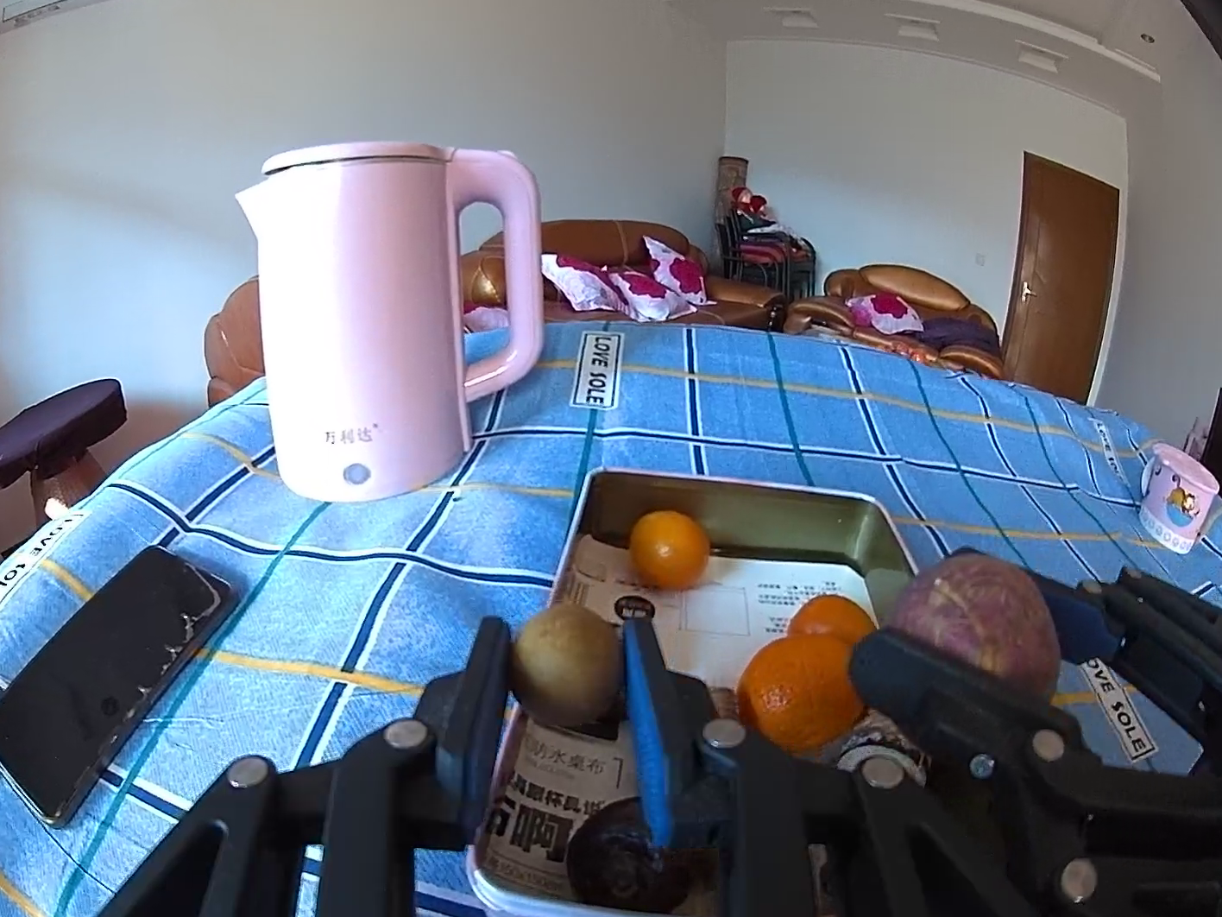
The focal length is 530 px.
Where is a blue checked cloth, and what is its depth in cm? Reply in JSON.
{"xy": [362, 602], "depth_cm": 22.2}
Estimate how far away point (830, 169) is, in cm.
322.4
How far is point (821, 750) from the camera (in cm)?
15.1
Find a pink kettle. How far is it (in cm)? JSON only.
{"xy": [371, 383], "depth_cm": 28.7}
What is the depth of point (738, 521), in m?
0.26
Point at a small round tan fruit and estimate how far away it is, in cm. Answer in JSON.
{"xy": [568, 656], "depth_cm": 10.5}
